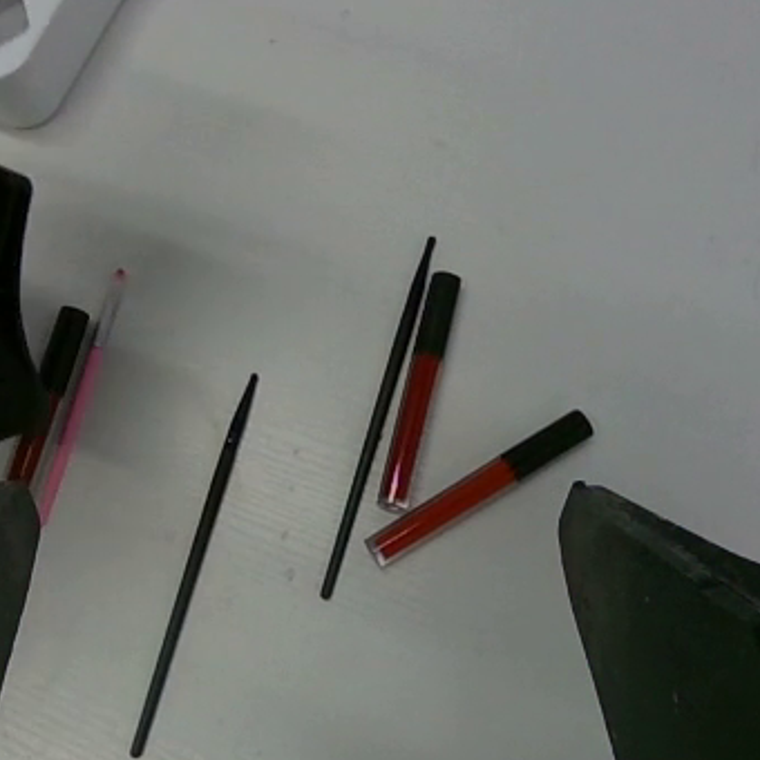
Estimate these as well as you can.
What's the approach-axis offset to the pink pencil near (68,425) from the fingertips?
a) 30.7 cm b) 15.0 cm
b)
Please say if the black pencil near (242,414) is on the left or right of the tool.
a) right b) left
b)
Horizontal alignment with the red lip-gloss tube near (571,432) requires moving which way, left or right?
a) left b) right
b)
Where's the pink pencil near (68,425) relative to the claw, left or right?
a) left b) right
a)
